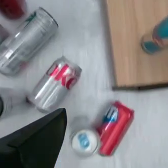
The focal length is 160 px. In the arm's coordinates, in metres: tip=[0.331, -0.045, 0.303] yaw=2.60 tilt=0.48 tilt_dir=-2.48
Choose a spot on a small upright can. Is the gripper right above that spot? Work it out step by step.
Small upright can: at (83, 141)
Where the gripper would land: (90, 108)
Gap right in the picture: about -0.019 m
Gap up in the picture: about -0.055 m
Picture right, in the arm's axes = (cos(yaw), sin(yaw)) = (cos(2.60), sin(2.60)) = (-0.857, 0.516)
Picture up, in the arm's axes = (-sin(yaw), cos(yaw)) = (-0.516, -0.857)
Move = gap right * picture right + gap up * picture up = -0.019 * (-0.857, 0.516) + (-0.055) * (-0.516, -0.857) = (0.045, 0.037) m
Goal = tip + move = (0.331, -0.045) + (0.045, 0.037) = (0.376, -0.008) m
Distance to move = sqrt(0.045^2 + 0.037^2) = 0.058 m
Lined up (within 0.02 m)? 0.058 >= 0.02, so no
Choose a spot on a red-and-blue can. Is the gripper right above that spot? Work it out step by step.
Red-and-blue can: at (115, 126)
Where the gripper would land: (90, 108)
Gap right in the picture: about 0.051 m
Gap up in the picture: about -0.040 m
Picture right, in the arm's axes = (cos(yaw), sin(yaw)) = (cos(2.60), sin(2.60)) = (-0.857, 0.516)
Picture up, in the arm's axes = (-sin(yaw), cos(yaw)) = (-0.516, -0.857)
Move = gap right * picture right + gap up * picture up = 0.051 * (-0.857, 0.516) + (-0.040) * (-0.516, -0.857) = (-0.023, 0.061) m
Goal = tip + move = (0.331, -0.045) + (-0.023, 0.061) = (0.308, 0.016) m
Distance to move = sqrt((-0.023)^2 + 0.061^2) = 0.065 m
Lined up (within 0.02 m)? 0.065 >= 0.02, so no
